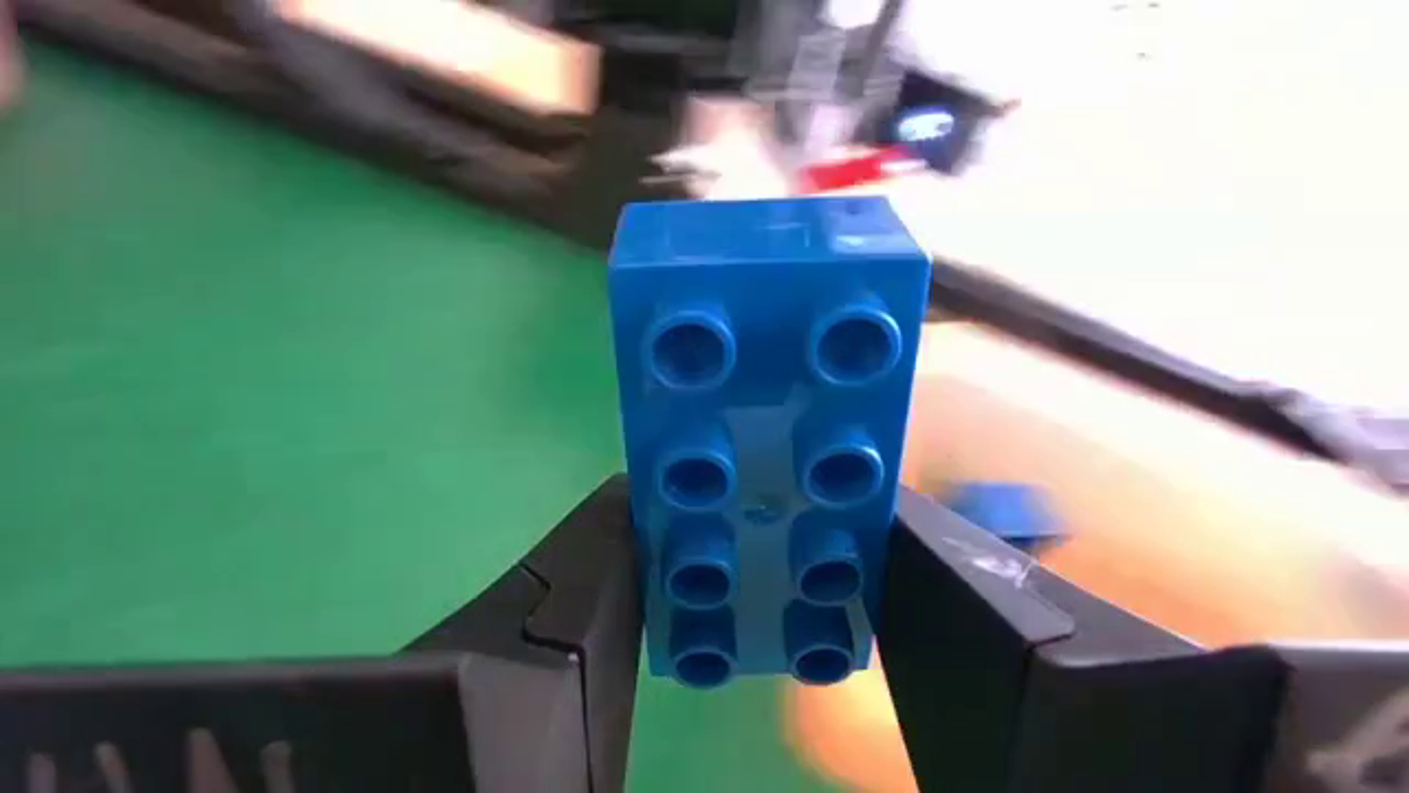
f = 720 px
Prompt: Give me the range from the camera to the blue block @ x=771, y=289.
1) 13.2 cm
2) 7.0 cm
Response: 2

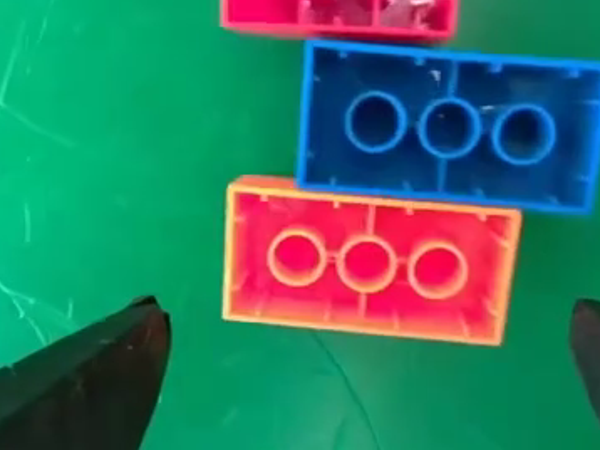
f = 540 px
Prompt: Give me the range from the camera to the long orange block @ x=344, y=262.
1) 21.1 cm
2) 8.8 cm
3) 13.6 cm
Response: 3

